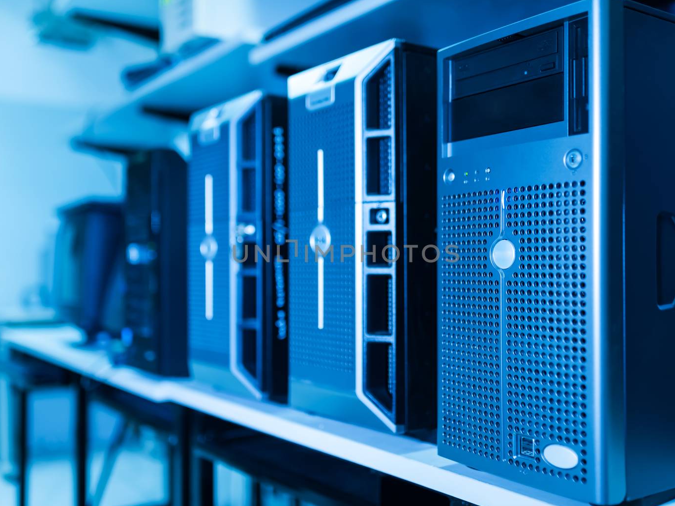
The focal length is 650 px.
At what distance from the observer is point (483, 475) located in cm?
72

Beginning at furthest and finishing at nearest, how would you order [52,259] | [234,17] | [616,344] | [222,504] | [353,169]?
[52,259]
[222,504]
[234,17]
[353,169]
[616,344]

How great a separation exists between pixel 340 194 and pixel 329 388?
0.29 meters

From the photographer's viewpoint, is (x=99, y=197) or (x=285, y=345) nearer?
(x=285, y=345)

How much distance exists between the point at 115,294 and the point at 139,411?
50 cm

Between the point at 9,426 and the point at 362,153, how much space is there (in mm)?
2668

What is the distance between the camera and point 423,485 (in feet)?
2.50

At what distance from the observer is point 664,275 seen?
2.05 feet

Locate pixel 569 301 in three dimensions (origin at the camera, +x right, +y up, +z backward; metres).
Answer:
(0.22, -0.05, -0.60)

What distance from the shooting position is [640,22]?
1.98 feet

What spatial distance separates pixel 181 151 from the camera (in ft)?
7.17

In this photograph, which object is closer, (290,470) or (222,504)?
(290,470)

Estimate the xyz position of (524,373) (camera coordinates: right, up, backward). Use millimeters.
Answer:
(189, -121, -650)

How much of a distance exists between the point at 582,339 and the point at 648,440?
116 mm

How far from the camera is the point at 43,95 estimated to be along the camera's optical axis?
3428 mm

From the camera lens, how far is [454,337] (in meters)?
0.74

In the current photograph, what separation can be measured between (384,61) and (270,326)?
0.51 m

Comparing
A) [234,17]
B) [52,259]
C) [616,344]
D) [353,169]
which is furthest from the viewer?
[52,259]

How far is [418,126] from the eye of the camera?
35.1 inches

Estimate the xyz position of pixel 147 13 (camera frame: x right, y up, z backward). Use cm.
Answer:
(-66, 84, -226)

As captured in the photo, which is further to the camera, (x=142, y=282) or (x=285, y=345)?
(x=142, y=282)

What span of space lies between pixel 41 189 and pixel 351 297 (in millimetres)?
2913

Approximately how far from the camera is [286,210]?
1162 millimetres
